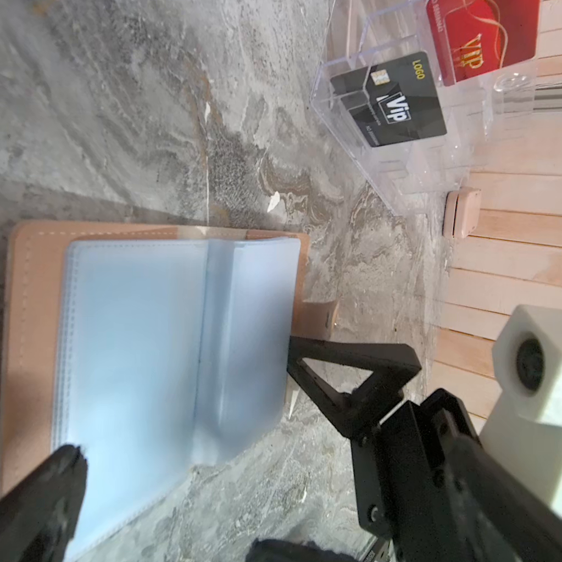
Side offset from my fingertips to the card holder seen at 145,343? (Unit: metres)
=> Left 0.042 m
Robot, how far forward along the gripper's axis is the card holder seen at 145,343 from your fingertips? (Unit: metres)
=> Roughly 0.039 m
